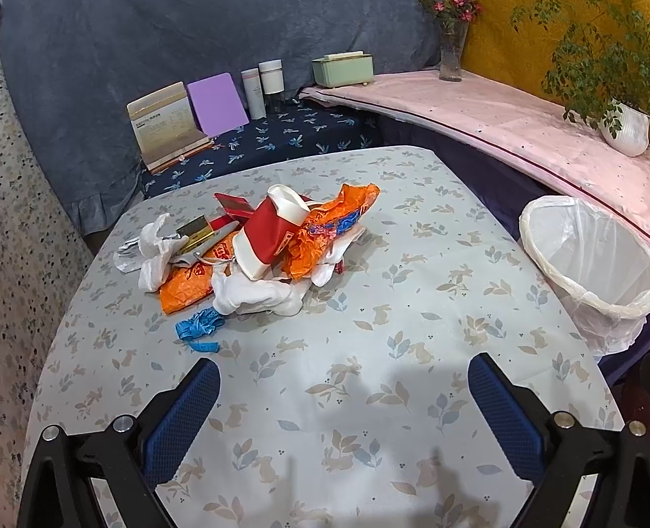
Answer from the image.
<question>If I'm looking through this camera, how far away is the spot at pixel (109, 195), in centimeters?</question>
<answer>About 80.6 centimeters from the camera.</answer>
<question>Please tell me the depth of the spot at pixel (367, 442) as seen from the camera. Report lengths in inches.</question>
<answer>Estimated at 8.0 inches.</answer>
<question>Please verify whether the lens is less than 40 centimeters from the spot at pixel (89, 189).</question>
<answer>No</answer>
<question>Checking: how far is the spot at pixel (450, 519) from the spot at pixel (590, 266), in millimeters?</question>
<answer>Roughly 490 millimeters.</answer>
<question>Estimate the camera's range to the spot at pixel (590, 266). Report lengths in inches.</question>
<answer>That's 15.3 inches.</answer>
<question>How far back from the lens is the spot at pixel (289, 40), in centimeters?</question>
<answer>I'd estimate 88.6 centimeters.</answer>
